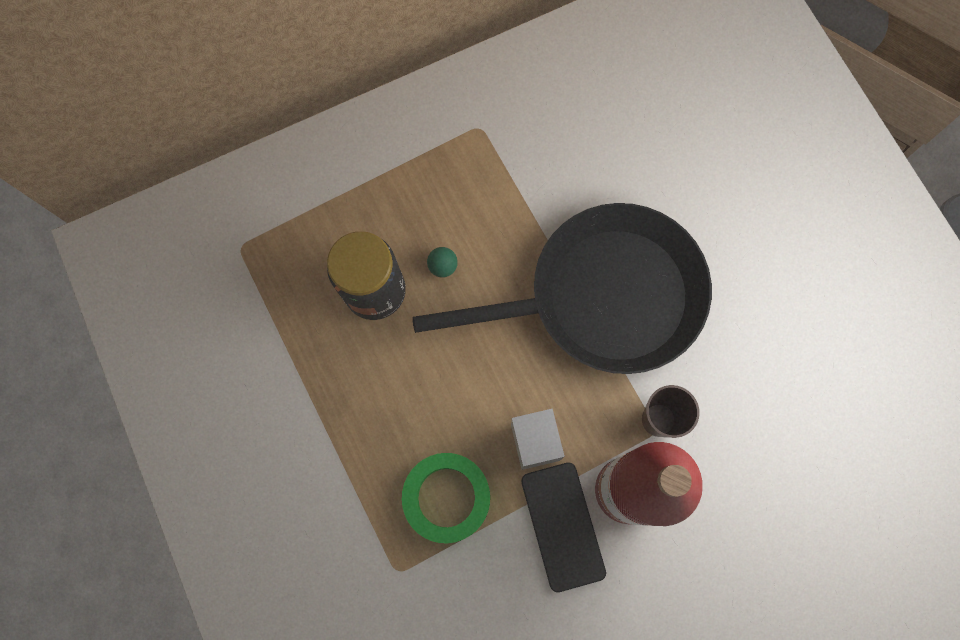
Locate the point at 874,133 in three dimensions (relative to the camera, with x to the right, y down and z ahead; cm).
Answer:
(57.6, -27.2, 121.6)

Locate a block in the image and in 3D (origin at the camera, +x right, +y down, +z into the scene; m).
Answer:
[537,439], at (0.072, 0.150, 1.043)

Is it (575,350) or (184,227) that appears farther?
(184,227)

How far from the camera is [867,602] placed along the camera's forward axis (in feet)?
3.505

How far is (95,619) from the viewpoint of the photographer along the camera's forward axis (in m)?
1.877

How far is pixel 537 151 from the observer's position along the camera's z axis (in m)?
1.222

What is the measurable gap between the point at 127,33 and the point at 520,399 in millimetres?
676

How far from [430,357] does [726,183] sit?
0.495m

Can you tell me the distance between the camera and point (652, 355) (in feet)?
3.720

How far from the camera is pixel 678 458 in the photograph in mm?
857

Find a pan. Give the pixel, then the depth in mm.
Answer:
[611, 290], 1166 mm

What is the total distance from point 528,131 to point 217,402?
0.590 metres

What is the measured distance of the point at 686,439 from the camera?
3.678 feet

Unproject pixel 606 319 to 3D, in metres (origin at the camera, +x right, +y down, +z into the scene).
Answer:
(0.176, -0.001, 1.157)

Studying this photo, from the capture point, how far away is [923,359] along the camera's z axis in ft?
3.735

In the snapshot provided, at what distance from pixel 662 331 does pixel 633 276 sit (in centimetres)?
8.7

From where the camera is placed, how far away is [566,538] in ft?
3.565

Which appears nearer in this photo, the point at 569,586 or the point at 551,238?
the point at 569,586
